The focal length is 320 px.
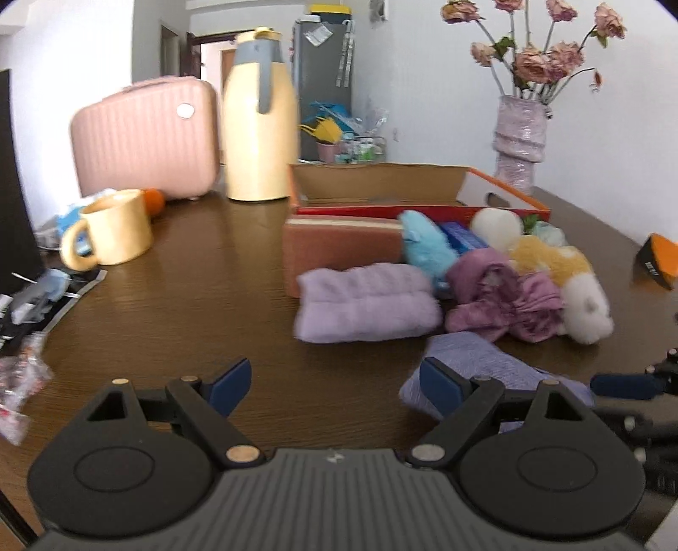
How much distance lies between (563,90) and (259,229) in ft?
2.952

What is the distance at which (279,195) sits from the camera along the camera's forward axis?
53.0cm

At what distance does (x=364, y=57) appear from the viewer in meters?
2.172

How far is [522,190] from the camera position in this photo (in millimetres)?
650

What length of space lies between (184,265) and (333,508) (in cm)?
35.4

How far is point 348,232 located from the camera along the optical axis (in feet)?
0.836

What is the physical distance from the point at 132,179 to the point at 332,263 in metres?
0.468

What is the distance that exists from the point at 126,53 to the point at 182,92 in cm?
245.5

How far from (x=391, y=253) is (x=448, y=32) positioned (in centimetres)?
148.3

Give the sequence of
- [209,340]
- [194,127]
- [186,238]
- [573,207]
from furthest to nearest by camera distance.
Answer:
[573,207] → [194,127] → [186,238] → [209,340]

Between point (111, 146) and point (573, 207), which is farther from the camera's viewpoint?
point (573, 207)

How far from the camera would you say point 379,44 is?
1.828 meters

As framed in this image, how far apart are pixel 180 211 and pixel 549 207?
0.779 m

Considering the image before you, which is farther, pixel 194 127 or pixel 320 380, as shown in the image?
pixel 194 127

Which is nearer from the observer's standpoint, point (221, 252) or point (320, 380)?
point (320, 380)

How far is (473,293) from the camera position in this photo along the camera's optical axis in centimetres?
22.1

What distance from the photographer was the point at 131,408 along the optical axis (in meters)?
0.069

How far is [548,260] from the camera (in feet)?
0.860

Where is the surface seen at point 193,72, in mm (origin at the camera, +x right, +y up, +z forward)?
(-1942, 2865, 3264)

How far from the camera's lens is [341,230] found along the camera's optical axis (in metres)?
0.254

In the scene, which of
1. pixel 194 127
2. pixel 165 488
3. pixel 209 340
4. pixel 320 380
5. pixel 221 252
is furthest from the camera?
pixel 194 127

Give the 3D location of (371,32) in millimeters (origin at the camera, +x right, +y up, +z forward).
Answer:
(274, 1975, 1897)

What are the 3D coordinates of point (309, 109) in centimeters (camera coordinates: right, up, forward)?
(-25.8, 165.3, 266.5)
